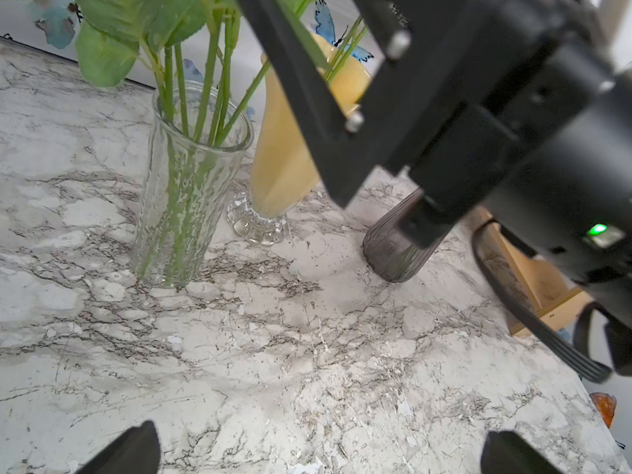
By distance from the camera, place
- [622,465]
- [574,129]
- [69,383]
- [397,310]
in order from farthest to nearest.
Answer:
[622,465]
[397,310]
[69,383]
[574,129]

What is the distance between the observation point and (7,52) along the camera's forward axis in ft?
1.540

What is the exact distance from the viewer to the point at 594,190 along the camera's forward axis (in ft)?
0.286

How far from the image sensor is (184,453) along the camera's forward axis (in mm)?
306

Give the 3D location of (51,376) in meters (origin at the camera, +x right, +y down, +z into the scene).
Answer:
(-0.223, 0.110, 0.295)

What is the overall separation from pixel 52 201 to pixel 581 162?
0.458 meters

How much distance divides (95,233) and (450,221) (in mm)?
395

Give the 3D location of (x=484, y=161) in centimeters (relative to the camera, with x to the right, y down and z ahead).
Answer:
(4.4, -1.8, 9.2)

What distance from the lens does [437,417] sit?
45.4 cm

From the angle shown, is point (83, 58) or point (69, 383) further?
point (69, 383)

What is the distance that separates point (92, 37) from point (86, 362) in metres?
0.254

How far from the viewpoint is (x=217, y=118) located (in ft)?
0.903

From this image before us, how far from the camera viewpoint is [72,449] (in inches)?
10.81

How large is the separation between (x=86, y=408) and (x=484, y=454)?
0.322 meters

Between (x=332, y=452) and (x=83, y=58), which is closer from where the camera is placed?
(x=83, y=58)

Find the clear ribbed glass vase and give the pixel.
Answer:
(187,199)

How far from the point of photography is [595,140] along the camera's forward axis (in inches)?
3.35

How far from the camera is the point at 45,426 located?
27.5 centimetres
